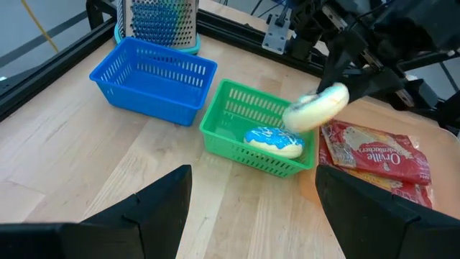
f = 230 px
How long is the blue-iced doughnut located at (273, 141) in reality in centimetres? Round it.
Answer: 8
